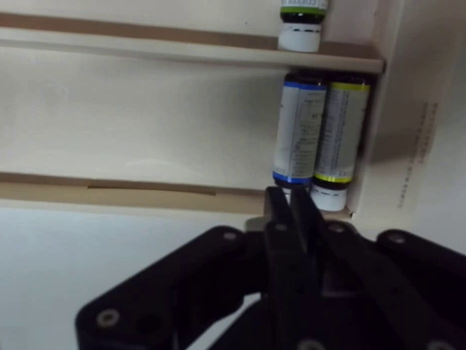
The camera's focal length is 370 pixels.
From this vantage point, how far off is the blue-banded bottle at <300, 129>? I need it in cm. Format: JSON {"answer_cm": 19.7}
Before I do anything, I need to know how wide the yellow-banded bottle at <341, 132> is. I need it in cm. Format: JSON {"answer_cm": 2.1}
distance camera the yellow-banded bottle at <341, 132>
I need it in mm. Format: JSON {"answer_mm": 201}
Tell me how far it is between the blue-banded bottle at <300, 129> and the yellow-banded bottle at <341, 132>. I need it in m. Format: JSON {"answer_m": 0.024}
